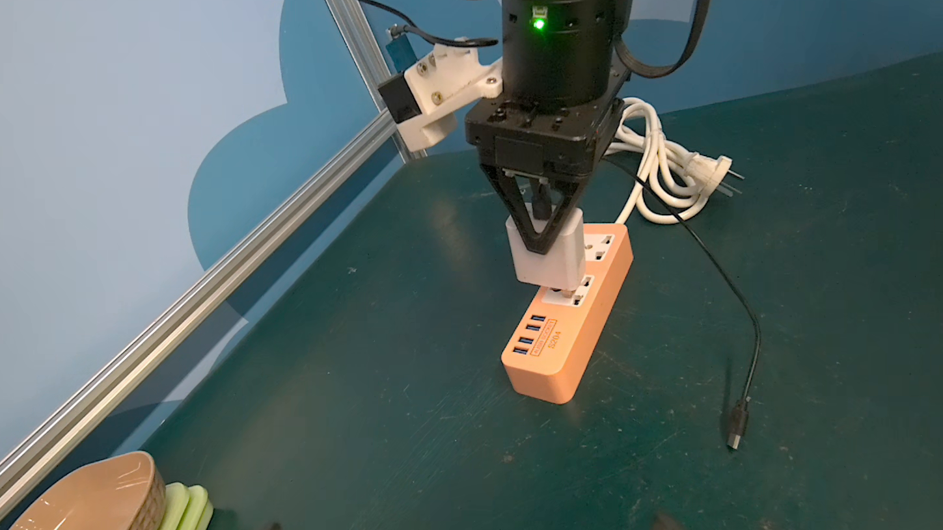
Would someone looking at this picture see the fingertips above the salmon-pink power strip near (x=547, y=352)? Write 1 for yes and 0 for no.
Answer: 0
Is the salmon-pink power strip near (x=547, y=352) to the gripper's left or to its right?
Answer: right
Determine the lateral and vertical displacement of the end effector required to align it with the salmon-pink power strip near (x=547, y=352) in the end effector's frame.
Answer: 5.7 cm right, 9.2 cm down
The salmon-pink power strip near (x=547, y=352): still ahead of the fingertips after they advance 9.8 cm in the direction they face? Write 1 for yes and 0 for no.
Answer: 1
